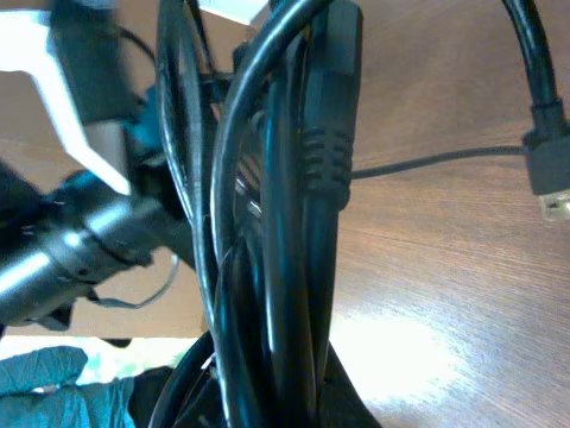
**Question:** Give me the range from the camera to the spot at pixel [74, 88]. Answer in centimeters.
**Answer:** 14.7 cm

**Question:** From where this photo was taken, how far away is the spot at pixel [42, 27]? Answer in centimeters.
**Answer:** 13.6 cm

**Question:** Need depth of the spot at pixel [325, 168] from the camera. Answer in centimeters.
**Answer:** 7.9 cm

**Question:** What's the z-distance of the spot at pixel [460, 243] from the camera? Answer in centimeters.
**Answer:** 32.9 cm

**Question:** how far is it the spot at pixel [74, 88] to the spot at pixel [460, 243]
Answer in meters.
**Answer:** 0.303 m

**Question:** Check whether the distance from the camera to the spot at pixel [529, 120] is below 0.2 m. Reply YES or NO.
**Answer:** NO

